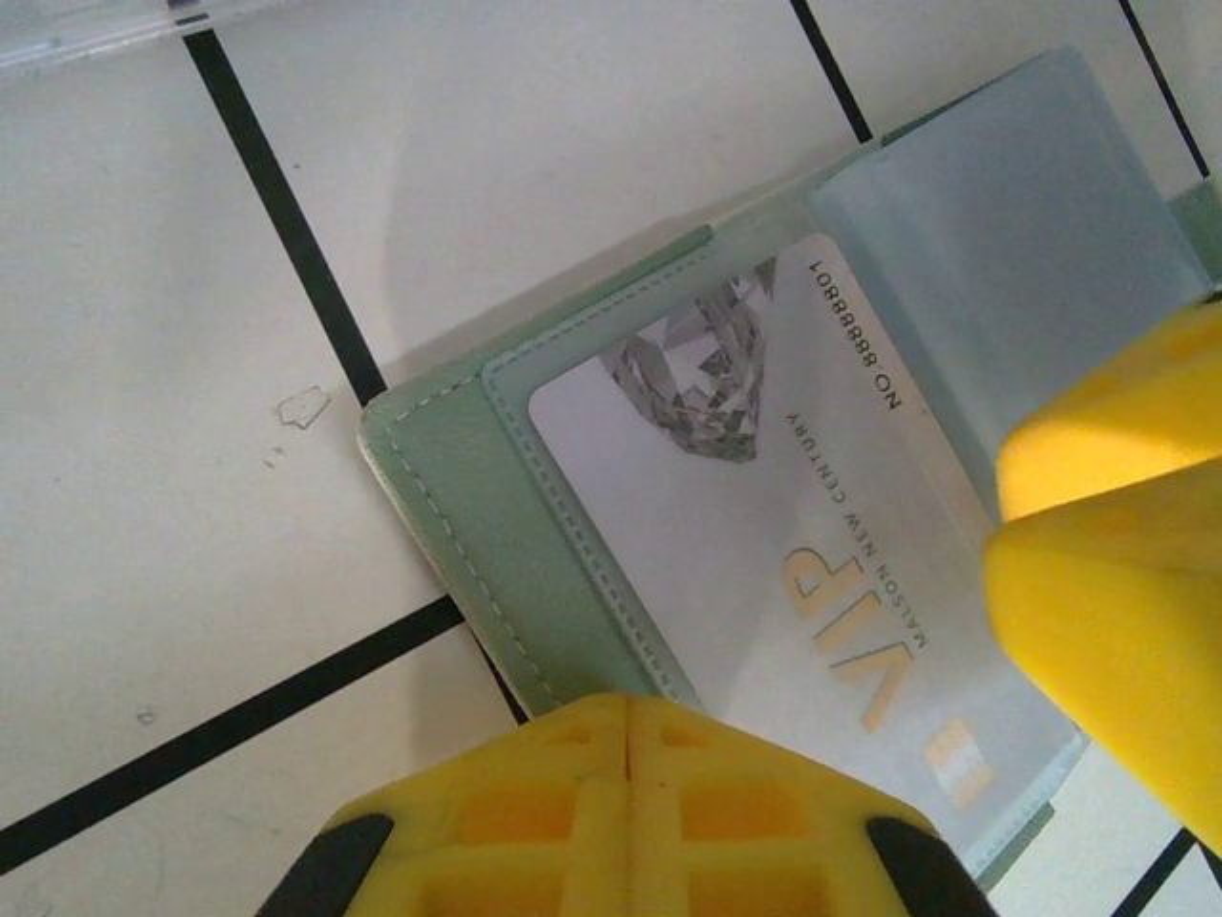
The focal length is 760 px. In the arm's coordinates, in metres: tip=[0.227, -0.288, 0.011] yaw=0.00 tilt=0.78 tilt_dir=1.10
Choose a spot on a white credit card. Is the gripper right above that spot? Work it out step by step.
White credit card: at (753, 449)
Where the gripper would land: (604, 733)
Gap right in the image ≈ 0.018 m
Gap up in the image ≈ 0.037 m
Image right, in the arm's axes = (cos(yaw), sin(yaw)) = (cos(0.00), sin(0.00)) = (1.000, 0.000)
Image up, in the arm's axes = (-sin(yaw), cos(yaw)) = (0.000, 1.000)
Move = gap right · image right + gap up · image up = 0.018 · (1.000, 0.000) + 0.037 · (0.000, 1.000) = (0.018, 0.037) m
Goal = tip + move = (0.227, -0.288) + (0.018, 0.037) = (0.245, -0.251) m
Distance to move = √(0.018² + 0.037²) = 0.041 m
Lined up (within 0.02 m)? 0.041 ≥ 0.02, so no
